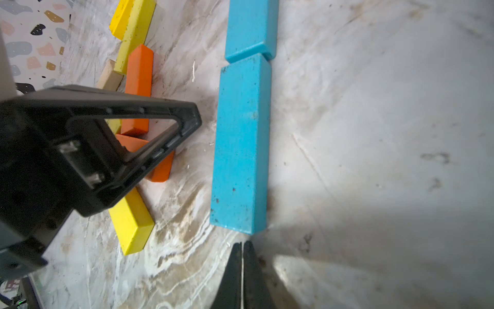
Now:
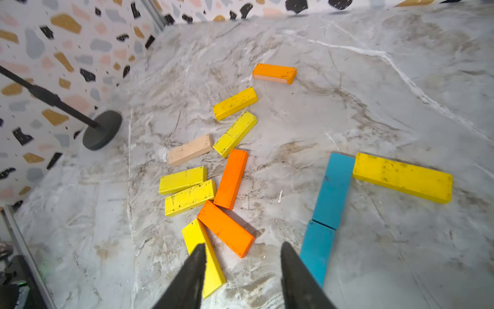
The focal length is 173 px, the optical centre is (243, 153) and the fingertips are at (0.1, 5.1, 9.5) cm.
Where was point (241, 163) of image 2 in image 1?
[139, 62]
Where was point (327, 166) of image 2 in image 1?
out of view
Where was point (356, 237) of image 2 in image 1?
[311, 42]
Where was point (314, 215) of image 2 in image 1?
[227, 50]
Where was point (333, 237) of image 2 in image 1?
[266, 69]
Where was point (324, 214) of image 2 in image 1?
[240, 35]
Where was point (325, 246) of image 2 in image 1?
[250, 86]
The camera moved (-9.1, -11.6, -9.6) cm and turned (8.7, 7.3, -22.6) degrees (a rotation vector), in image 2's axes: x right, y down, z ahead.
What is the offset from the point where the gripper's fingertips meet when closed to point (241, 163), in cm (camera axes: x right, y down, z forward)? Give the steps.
Same point in image 1: (139, 62)
Lens distortion: small
Without the rotation = (139, 62) rotated by (-8.7, -7.3, 22.6) degrees = (156, 52)
Disparity in y = 52 - 163 = -111 px
Pixels from centre = 52 - 153 = -101 px
Depth = (focal length * move down - pixels from centre * move ahead) / disparity = (173 * (-11.6) - (-101) * (-9.6)) / (-111) = (-2006.8 - 969.6) / (-111) = -2976.4 / (-111) = 26.8 cm
Right of the camera = (x - centre x) * depth / focal length = (241 - 243) * 26.8 / 173 = -0.3 cm
Down from the camera = (y - centre y) * depth / focal length = (163 - 153) * 26.8 / 173 = 1.5 cm
From the fingertips = (right, down, depth) - fingertips = (-0.3, 1.5, 26.8) - (0.1, 5.1, 9.5) = (-0.4, -3.6, 17.3) cm
Between the fingers? no
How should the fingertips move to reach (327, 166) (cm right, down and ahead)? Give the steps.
Same point in image 1: out of view, so can't triangulate
Estimated depth: about 23.1 cm
Right of the camera = (x - centre x) * depth / focal length = (327 - 243) * 23.1 / 173 = 11.2 cm
Down from the camera = (y - centre y) * depth / focal length = (166 - 153) * 23.1 / 173 = 1.7 cm
From the fingertips = (right, down, depth) - fingertips = (11.2, 1.7, 23.1) - (0.1, 5.1, 9.5) = (11.1, -3.4, 13.6) cm
Between the fingers? no
